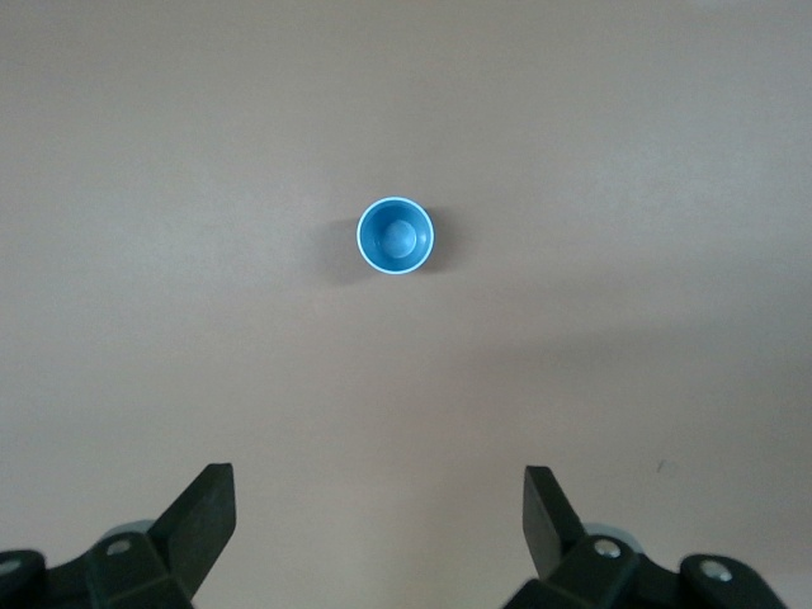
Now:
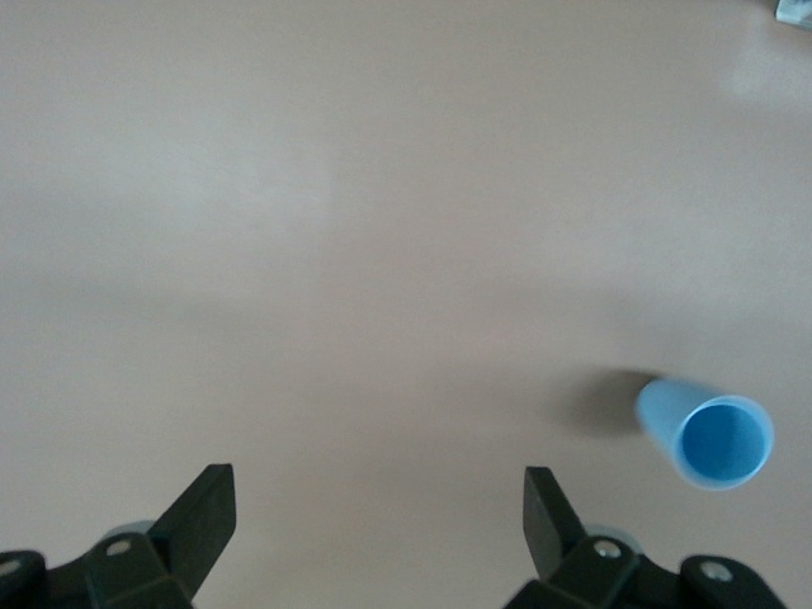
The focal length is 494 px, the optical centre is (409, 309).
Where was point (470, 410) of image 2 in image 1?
[573, 310]
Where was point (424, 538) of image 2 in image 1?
[568, 427]
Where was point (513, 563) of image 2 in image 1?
[644, 425]
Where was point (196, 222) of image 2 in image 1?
[317, 227]
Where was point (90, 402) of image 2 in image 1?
[270, 399]
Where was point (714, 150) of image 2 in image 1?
[700, 49]
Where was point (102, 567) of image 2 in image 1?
on the gripper
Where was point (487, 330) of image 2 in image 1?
[568, 242]
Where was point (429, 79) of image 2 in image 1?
[467, 62]
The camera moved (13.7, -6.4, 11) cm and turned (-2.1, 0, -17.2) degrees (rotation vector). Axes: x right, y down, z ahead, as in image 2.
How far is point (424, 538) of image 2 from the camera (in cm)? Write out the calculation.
In image 1: (568, 427)
Lens distortion: small
Without the rotation = (568, 427) rotated by (2.1, 0, 17.2) degrees = (528, 449)
Parallax in x = 528 - 424 = 104 px
Pixels from centre = 528 - 409 = 119 px
Depth = (focal length * move right - pixels from centre * move ahead) / parallax = (494 * 13.7 - 119 * 11) / 104 = (6767.8 - 1309) / 104 = 5458.8 / 104 = 52.5 cm
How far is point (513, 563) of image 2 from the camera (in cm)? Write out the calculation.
In image 1: (644, 425)
Lens distortion: small
Without the rotation = (644, 425) rotated by (2.1, 0, 17.2) degrees = (600, 470)
Parallax in y = 470 - 563 = -93 px
Pixels from centre = 470 - 309 = 161 px
Depth = (focal length * move down - pixels from centre * move ahead) / parallax = (494 * (-6.4) - 161 * 11) / (-93) = (-3161.6 - 1771) / (-93) = -4932.6 / (-93) = 53.0 cm
